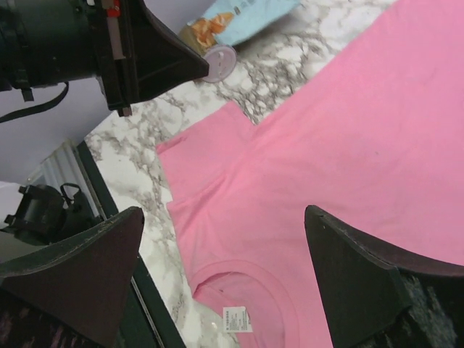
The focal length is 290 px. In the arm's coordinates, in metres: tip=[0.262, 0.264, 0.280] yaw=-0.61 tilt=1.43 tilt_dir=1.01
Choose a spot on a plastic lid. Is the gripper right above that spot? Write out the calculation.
Plastic lid: at (219, 64)
Spot straight below the gripper: (303, 290)
Gap right in the image ~ -0.023 m
Gap up in the image ~ 0.179 m
Image right, in the arm's axes = (cos(yaw), sin(yaw)) = (cos(-0.61), sin(-0.61)) = (0.820, -0.573)
Image up, in the arm's axes = (-sin(yaw), cos(yaw)) = (0.573, 0.820)
Move = gap right * image right + gap up * image up = -0.023 * (0.820, -0.573) + 0.179 * (0.573, 0.820) = (0.084, 0.160) m
Target = tip + move = (0.262, 0.264) + (0.084, 0.160) = (0.346, 0.424) m
Distance to move = sqrt(0.084**2 + 0.160**2) = 0.181 m
Lined up (within 0.02 m)? 0.181 >= 0.02, so no
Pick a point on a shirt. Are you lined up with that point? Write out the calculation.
Shirt: at (348, 123)
Spot straight below the gripper: (303, 290)
Gap right in the image ~ 0.103 m
Gap up in the image ~ 0.235 m
Image right, in the arm's axes = (cos(yaw), sin(yaw)) = (cos(-0.61), sin(-0.61)) = (0.820, -0.573)
Image up, in the arm's axes = (-sin(yaw), cos(yaw)) = (0.573, 0.820)
Move = gap right * image right + gap up * image up = 0.103 * (0.820, -0.573) + 0.235 * (0.573, 0.820) = (0.219, 0.134) m
Target = tip + move = (0.262, 0.264) + (0.219, 0.134) = (0.481, 0.398) m
Distance to move = sqrt(0.219**2 + 0.134**2) = 0.257 m
Lined up (within 0.02 m)? 0.257 >= 0.02, so no
